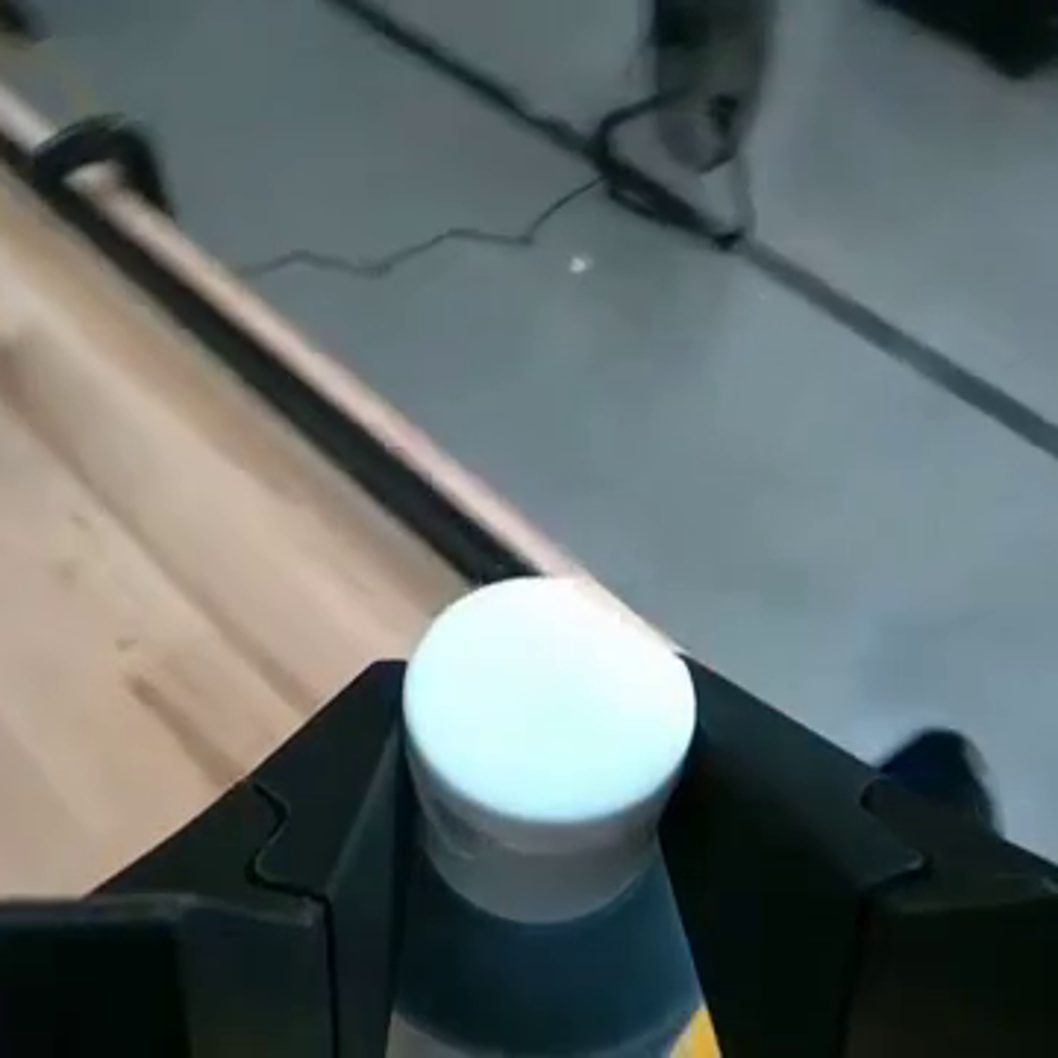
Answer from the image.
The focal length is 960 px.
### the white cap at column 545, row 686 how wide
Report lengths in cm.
2.4 centimeters or so.

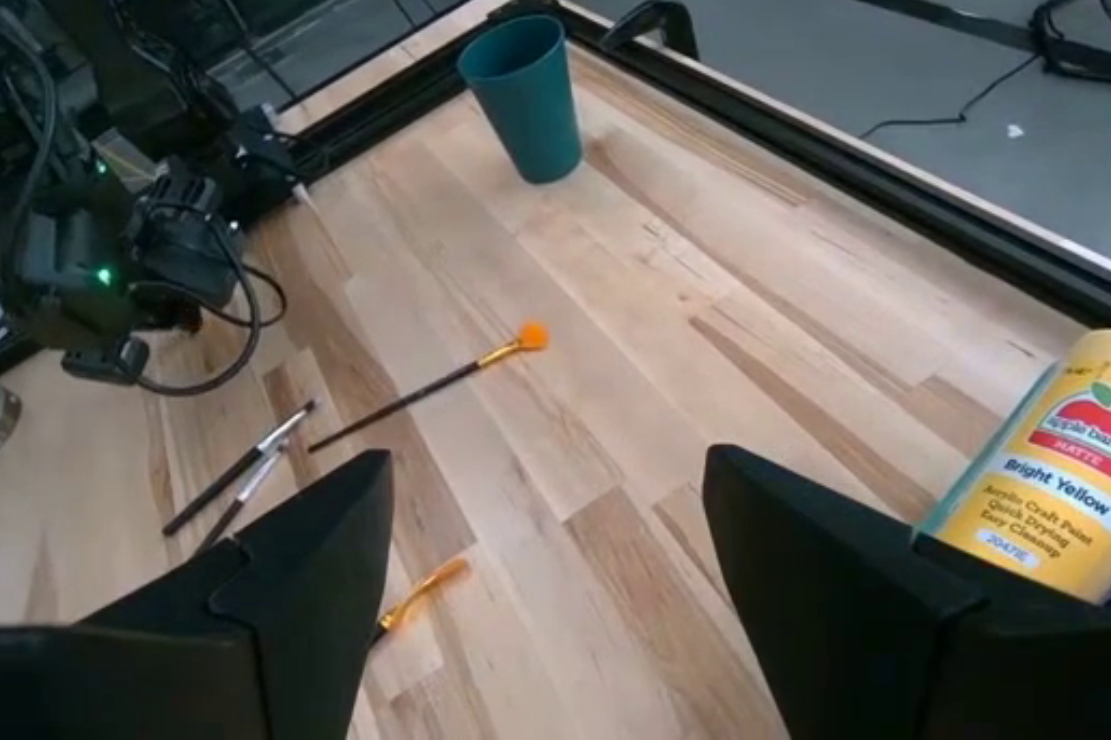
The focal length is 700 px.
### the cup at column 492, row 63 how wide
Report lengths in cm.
6.5 centimeters or so.

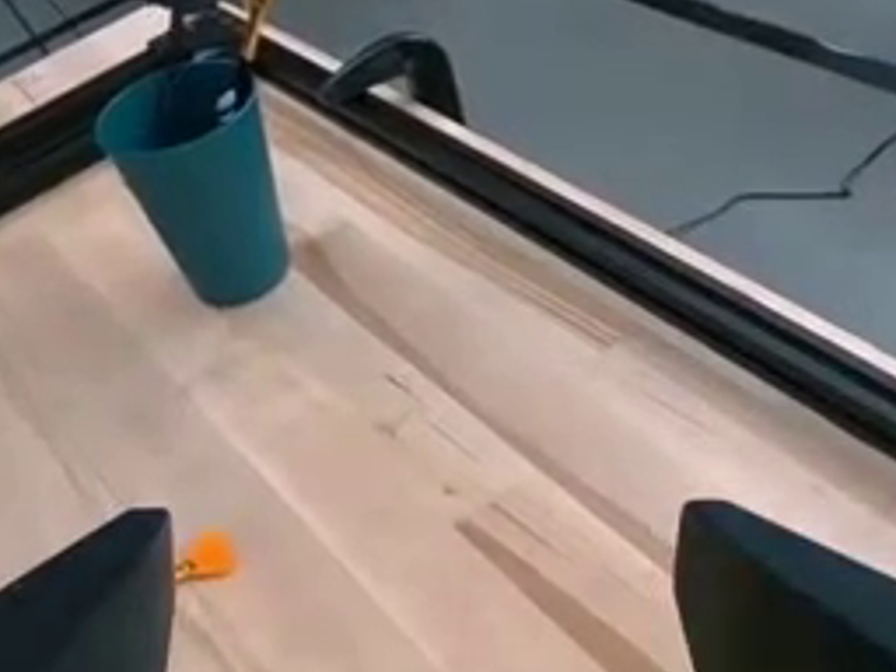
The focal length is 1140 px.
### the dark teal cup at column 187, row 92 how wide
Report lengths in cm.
6.7 centimeters or so.

